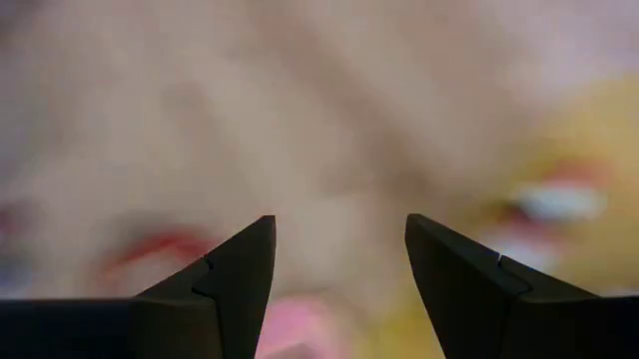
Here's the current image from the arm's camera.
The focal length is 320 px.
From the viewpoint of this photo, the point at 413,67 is 23.9cm away.
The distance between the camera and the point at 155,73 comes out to 30.4cm.
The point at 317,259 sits 24.4cm from the camera.
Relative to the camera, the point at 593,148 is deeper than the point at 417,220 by 10.2cm.
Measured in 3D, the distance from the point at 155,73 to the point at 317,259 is 22.8cm.
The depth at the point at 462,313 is 7.5cm.
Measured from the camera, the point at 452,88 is 23.0cm away.
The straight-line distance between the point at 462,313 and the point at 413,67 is 20.3cm.
